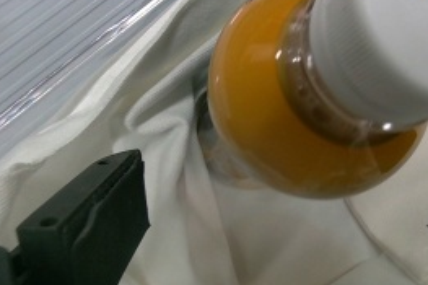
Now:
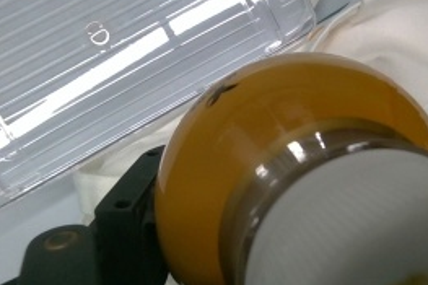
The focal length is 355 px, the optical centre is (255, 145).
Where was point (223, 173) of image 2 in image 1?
moved
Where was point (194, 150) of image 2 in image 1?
moved
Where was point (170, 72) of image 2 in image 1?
[93, 61]
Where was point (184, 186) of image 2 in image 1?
moved
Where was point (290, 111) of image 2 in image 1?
moved
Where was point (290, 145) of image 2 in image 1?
moved
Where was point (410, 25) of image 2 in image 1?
out of view
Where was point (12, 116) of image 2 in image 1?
out of view
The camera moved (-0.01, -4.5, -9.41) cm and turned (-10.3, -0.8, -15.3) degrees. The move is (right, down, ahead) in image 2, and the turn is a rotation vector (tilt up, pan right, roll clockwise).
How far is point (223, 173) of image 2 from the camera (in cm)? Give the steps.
Same point in image 1: it moved, so can't triangulate
Estimated depth ≈ 7.8 cm
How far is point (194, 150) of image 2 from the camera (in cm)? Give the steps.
Same point in image 1: it moved, so can't triangulate
Estimated depth ≈ 8.2 cm
